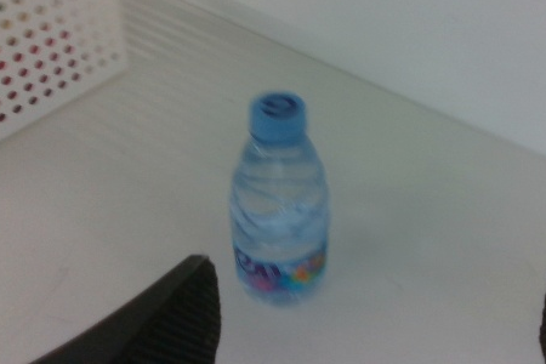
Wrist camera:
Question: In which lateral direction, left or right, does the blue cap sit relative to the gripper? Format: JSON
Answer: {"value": "left"}

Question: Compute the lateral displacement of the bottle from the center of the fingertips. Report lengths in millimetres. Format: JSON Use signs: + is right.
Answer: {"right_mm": -53}

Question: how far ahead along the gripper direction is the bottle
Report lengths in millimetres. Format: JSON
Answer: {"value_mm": 192}

